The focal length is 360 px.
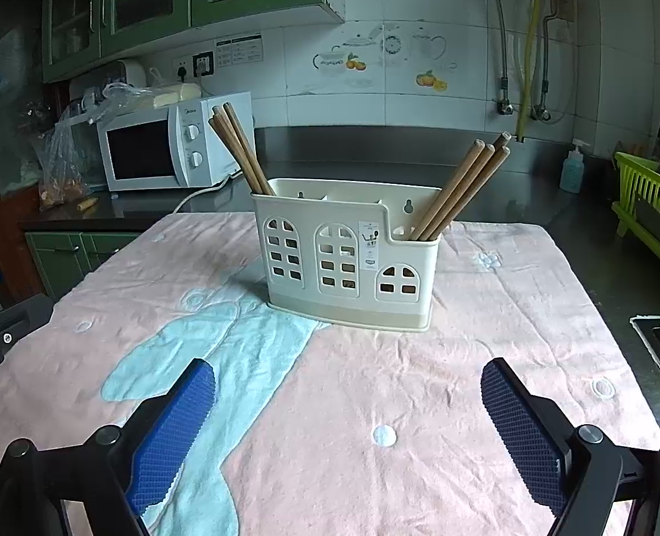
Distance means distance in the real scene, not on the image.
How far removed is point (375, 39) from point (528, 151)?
61.9 centimetres

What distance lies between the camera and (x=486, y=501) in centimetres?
20.1

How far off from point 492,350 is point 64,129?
4.690 feet

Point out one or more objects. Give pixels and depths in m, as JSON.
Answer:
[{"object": "cream utensil holder", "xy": [347, 265], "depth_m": 0.356}, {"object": "pink towel", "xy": [404, 450], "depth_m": 0.251}]

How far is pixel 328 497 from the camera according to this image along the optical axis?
22.0 centimetres

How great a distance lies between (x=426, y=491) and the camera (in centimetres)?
21.7

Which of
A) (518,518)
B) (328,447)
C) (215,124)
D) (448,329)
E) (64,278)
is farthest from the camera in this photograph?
(64,278)

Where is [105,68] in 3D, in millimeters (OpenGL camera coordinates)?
(-835, 725, -955)

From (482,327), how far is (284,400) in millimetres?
229

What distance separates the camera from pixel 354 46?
971 mm

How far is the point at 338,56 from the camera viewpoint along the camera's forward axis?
3.268 ft

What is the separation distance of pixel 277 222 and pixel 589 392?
36.5 cm

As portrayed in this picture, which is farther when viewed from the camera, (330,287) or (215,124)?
(330,287)

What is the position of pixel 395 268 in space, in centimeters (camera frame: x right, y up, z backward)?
(6.4, 0.0, -34.3)

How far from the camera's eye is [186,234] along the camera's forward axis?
2.095 ft

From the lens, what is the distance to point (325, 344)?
36.5 cm

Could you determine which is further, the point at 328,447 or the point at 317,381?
the point at 317,381

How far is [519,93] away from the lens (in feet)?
3.017
